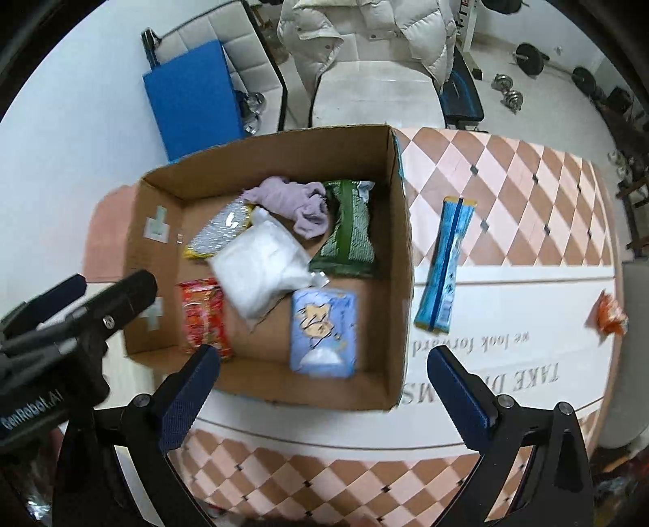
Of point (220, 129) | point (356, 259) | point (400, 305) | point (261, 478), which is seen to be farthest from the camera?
point (220, 129)

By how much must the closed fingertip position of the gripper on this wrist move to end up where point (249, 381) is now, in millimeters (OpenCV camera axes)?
(-76, 71, 101)

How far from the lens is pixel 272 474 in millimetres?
296

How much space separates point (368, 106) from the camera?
0.645 meters

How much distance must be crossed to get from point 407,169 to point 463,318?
0.206 meters

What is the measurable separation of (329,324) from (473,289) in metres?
0.185

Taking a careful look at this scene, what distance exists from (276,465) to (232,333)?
220 mm

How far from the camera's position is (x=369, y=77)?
25.77 inches

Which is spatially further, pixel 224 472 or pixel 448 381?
pixel 224 472

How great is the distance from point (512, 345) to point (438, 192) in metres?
0.228

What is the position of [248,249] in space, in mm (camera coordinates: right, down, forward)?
(-83, -29, 270)

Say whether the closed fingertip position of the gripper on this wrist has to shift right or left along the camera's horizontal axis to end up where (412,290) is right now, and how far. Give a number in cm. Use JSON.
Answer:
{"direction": "right", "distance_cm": 6.7}

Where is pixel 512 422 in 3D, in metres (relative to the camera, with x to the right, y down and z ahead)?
(0.060, 0.047, 0.052)

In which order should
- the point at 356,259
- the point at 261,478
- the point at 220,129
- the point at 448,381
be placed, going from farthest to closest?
1. the point at 220,129
2. the point at 261,478
3. the point at 356,259
4. the point at 448,381

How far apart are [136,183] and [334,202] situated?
0.476 metres

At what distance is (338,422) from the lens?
288mm

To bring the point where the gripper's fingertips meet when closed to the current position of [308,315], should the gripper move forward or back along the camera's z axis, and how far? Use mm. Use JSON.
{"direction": "forward", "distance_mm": 140}

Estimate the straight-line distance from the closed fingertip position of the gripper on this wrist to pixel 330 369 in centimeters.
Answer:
14.3

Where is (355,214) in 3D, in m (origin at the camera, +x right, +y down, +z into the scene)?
(0.033, -0.062, 0.250)

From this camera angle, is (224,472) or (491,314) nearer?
(491,314)

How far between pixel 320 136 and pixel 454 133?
8.64 inches

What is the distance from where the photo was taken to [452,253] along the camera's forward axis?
26.0cm

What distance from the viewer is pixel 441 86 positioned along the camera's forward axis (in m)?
0.676

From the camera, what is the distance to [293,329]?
0.896 feet

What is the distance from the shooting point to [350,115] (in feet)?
2.146

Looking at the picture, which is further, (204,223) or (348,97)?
(348,97)

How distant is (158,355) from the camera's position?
0.900ft
